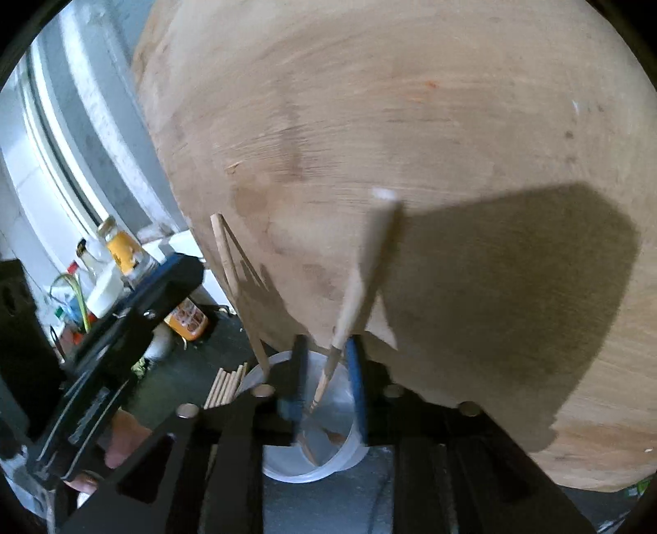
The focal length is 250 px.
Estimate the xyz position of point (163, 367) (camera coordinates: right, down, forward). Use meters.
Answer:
(-0.290, 0.161, 0.356)

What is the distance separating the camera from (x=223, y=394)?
0.917ft

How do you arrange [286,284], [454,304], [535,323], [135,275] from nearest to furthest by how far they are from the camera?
[535,323], [454,304], [286,284], [135,275]

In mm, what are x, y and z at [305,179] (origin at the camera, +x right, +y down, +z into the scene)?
(-9, -38, 93)

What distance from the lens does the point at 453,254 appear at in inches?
2.76

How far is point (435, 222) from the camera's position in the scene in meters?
0.07

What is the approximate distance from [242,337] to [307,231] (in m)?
0.28

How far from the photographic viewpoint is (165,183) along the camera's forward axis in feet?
0.97

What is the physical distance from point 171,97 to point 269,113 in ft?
0.37

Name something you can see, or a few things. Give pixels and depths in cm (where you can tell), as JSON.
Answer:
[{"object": "big wooden cutting board", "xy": [411, 123], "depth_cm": 5.4}, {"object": "clear plastic cup", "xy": [288, 473]}]

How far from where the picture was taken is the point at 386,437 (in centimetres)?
6.1

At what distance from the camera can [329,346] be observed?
0.18 metres

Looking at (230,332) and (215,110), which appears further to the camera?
(230,332)

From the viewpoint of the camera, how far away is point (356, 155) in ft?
0.23

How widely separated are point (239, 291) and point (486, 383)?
160 mm

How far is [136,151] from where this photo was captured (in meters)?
0.24

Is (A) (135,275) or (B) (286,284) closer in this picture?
(B) (286,284)

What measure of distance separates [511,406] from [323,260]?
120 mm
